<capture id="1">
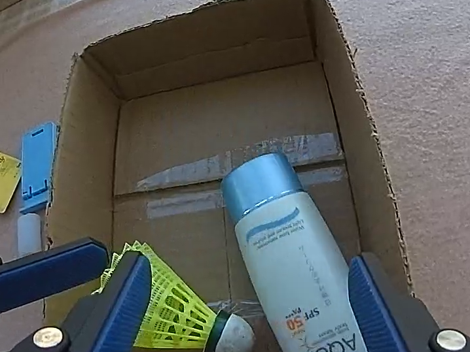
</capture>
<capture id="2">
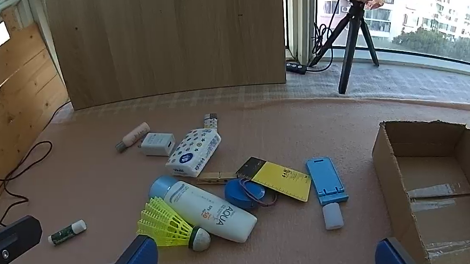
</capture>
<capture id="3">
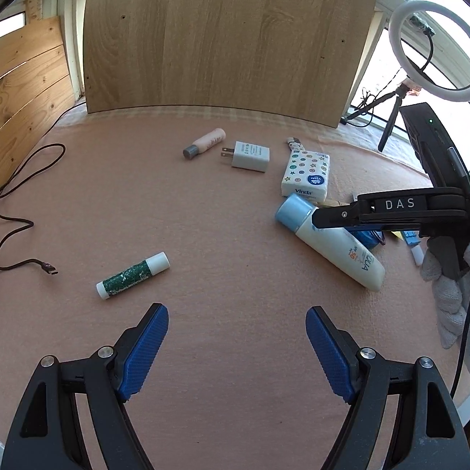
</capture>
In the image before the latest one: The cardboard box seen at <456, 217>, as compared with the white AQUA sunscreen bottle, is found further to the right in the image.
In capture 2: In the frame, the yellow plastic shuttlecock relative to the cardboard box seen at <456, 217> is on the left.
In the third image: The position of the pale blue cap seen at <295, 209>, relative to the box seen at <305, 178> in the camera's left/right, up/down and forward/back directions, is 0.8 inches left, 1.6 inches down and 0.9 inches back.
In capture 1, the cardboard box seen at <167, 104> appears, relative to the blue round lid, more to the left.
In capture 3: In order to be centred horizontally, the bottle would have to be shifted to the left.
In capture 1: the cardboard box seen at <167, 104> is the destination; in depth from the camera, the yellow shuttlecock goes farther
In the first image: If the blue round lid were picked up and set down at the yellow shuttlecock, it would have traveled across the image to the left.
